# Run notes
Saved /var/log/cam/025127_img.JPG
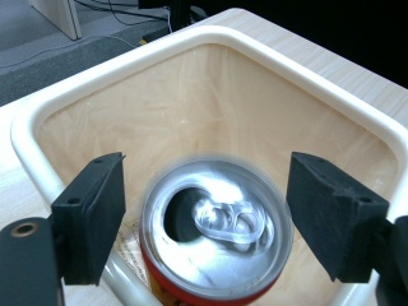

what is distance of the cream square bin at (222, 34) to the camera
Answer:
19.0 cm
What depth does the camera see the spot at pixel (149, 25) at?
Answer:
180.2 cm
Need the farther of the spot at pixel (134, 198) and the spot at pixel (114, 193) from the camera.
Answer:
the spot at pixel (134, 198)
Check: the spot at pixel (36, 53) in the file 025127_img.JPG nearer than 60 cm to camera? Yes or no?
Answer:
no
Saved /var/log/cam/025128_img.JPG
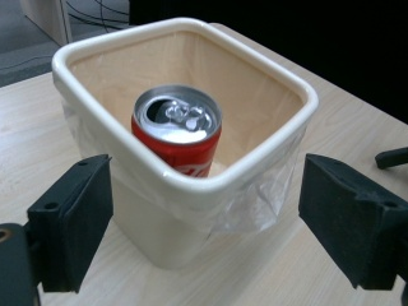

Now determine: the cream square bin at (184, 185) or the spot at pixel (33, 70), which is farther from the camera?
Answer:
the spot at pixel (33, 70)
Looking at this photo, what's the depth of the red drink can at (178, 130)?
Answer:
16.1 cm
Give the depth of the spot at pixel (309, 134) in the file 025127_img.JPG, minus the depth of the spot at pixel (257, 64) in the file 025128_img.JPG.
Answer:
-5.6 cm
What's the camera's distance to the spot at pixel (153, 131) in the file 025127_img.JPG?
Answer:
21.8 cm
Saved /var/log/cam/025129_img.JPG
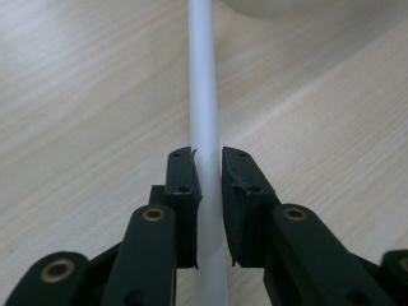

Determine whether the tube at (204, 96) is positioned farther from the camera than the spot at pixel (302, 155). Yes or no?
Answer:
no
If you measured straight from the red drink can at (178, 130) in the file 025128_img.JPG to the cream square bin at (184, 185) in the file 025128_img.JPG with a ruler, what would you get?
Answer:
3.6 cm
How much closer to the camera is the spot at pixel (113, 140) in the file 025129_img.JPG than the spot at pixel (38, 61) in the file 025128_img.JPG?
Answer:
138.5 cm
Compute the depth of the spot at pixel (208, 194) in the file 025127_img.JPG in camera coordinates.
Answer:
8.9 cm
